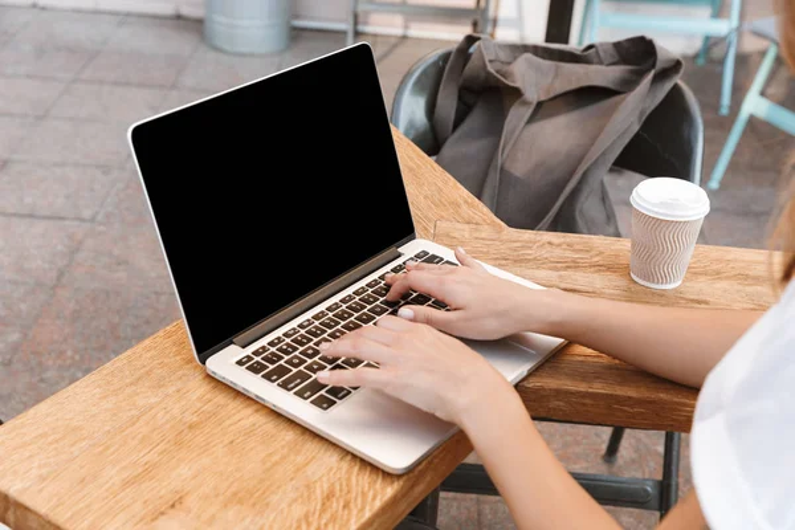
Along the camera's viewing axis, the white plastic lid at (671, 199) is 1.313m out.
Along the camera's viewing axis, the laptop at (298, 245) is 1.255m out.
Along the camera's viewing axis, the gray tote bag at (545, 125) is 1.783m out.
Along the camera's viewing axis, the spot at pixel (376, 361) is 1.136m out.
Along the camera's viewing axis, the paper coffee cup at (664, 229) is 1.314m out.
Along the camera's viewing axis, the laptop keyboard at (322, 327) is 1.230m out.
